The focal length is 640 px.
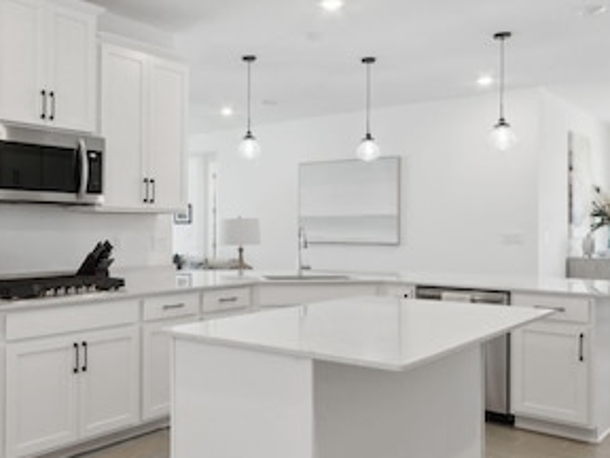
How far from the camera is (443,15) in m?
4.60

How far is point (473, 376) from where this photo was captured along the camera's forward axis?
3097mm

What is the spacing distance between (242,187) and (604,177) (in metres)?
5.05

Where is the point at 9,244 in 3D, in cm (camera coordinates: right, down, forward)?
(-174, 9, 351)

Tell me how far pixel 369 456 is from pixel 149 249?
2.74 metres

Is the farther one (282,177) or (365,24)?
(282,177)

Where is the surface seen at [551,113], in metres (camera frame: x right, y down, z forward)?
(2.52, -1.20, 7.33)

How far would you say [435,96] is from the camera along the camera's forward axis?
23.7ft

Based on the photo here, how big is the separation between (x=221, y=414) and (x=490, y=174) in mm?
5572

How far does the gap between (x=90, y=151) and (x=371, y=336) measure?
217 centimetres

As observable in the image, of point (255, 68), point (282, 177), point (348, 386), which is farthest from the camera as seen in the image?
point (282, 177)

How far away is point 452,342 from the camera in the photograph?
2131mm

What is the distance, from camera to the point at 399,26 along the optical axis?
4.77 metres

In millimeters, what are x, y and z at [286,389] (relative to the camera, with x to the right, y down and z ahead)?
(-66, 505, 2017)

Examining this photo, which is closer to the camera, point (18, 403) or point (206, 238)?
point (18, 403)

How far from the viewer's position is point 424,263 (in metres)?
7.51

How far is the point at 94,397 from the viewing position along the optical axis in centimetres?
326

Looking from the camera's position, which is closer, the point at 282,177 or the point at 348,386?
the point at 348,386

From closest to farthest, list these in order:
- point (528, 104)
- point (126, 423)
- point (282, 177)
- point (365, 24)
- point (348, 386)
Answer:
1. point (348, 386)
2. point (126, 423)
3. point (365, 24)
4. point (528, 104)
5. point (282, 177)

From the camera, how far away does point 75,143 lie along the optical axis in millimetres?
3501

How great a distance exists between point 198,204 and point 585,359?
6439mm

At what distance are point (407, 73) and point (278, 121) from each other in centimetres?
262

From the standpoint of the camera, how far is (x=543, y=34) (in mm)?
5158
